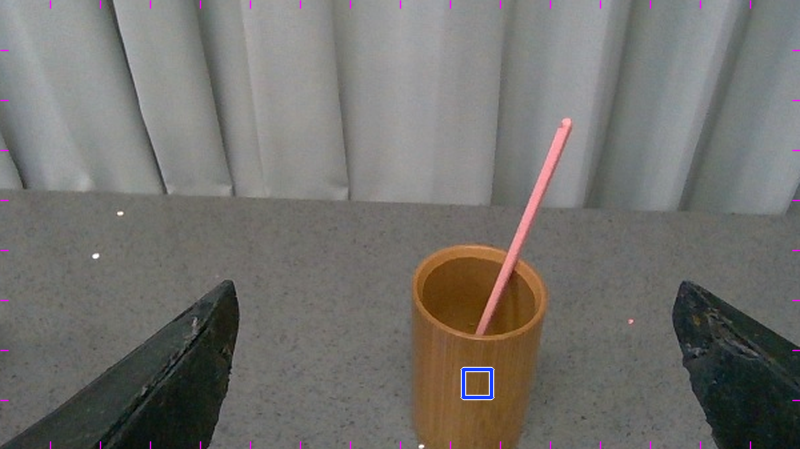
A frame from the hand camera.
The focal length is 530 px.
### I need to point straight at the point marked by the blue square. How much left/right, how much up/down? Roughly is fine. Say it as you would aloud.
Right: four centimetres, down: nineteen centimetres

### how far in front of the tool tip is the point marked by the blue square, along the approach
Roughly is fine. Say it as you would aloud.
Thirteen centimetres

